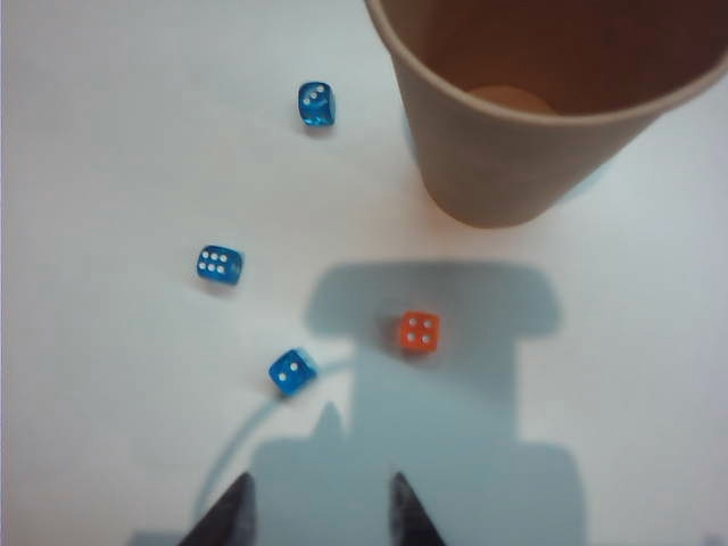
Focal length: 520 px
Estimate the distance between the fingertips and the orange die.
Around 7.6 centimeters, I'd say.

